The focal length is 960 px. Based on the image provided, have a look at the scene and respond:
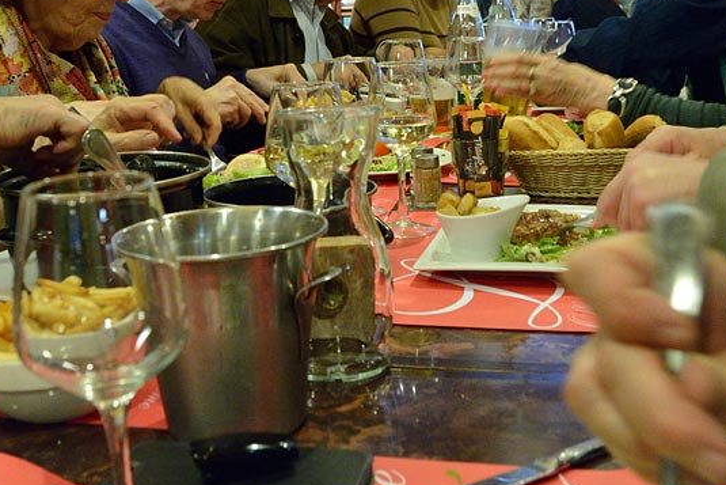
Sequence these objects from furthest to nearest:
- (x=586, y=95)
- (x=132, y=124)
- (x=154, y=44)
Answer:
1. (x=154, y=44)
2. (x=586, y=95)
3. (x=132, y=124)

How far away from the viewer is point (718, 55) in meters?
3.52

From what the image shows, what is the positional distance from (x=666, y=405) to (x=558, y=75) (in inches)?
85.1

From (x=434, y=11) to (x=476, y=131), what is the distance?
162 inches

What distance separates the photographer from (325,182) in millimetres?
1167

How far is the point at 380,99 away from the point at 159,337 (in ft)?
4.71

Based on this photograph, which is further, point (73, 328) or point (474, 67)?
point (474, 67)

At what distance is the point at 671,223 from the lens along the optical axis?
41cm

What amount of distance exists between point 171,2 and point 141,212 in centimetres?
281

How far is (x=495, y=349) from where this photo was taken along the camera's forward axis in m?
1.20

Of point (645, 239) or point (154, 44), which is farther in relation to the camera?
point (154, 44)

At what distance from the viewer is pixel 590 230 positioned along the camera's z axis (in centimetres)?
168

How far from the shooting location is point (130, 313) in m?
0.71

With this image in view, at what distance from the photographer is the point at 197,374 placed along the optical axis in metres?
0.91

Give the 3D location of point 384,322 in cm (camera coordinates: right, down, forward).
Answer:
(3, 9, 116)

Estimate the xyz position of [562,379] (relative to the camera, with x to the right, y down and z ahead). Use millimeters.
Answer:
(217, 148, 1078)

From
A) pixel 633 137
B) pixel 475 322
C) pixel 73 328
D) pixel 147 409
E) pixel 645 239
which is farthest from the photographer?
pixel 633 137

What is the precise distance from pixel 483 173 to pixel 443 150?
0.64 m

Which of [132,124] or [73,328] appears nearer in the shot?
[73,328]

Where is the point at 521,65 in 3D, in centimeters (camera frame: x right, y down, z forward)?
(41, -46, 248)

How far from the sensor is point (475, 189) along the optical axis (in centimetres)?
197

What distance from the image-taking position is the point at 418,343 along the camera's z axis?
123cm

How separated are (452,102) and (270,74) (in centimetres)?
106
